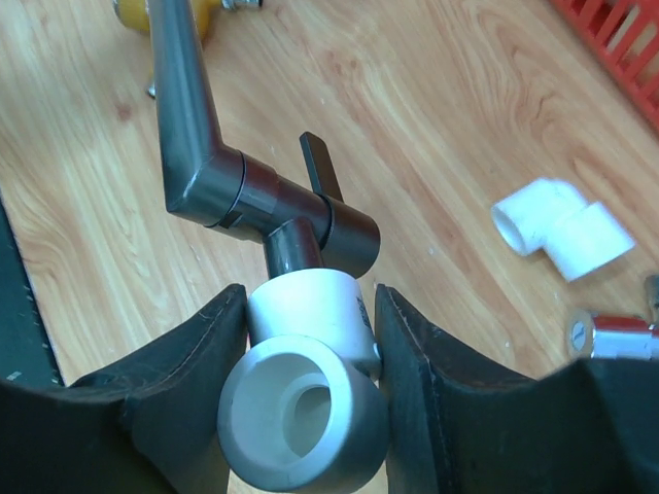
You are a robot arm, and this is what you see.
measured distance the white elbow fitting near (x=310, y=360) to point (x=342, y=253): 7cm
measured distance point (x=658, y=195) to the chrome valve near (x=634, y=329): 9cm
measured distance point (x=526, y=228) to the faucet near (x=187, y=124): 18cm
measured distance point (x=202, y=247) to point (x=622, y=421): 28cm
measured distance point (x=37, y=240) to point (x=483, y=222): 31cm
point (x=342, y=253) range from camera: 17cm
